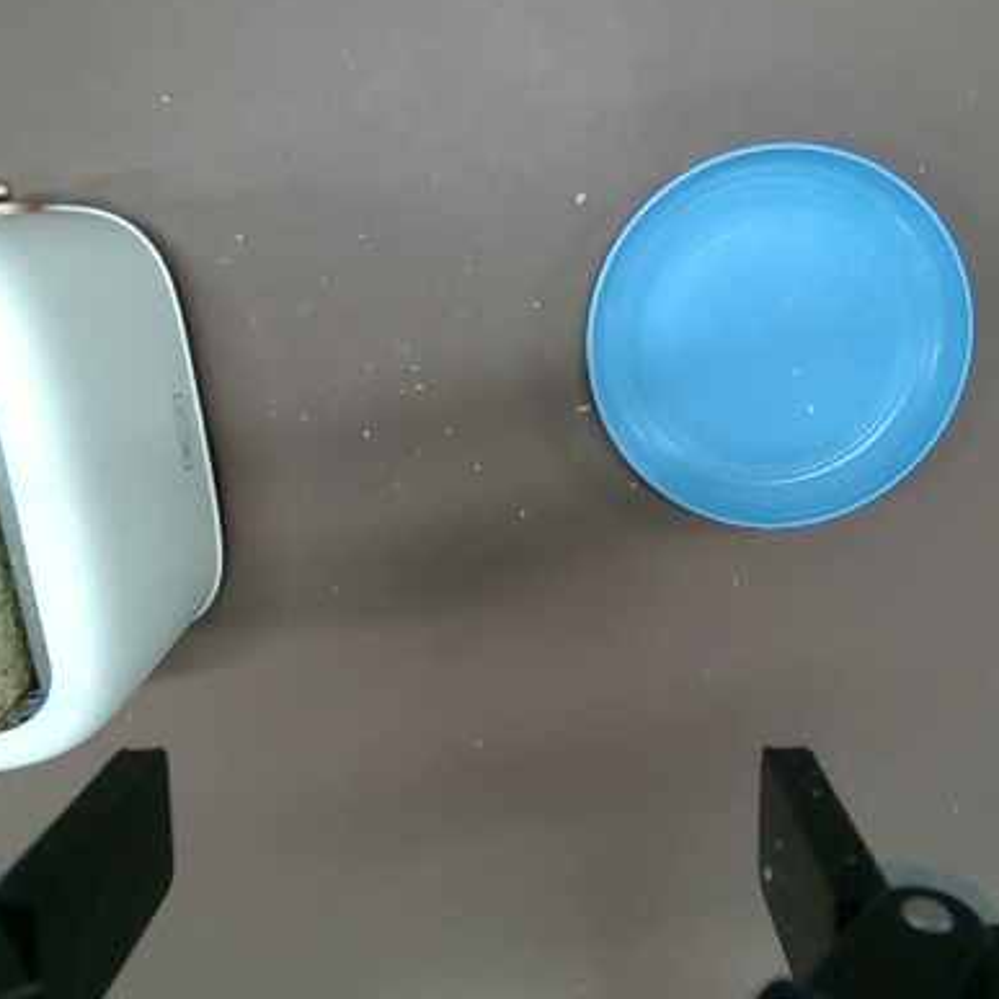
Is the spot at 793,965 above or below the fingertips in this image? below
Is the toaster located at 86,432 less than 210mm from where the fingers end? no
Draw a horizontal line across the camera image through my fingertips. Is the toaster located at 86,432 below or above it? above
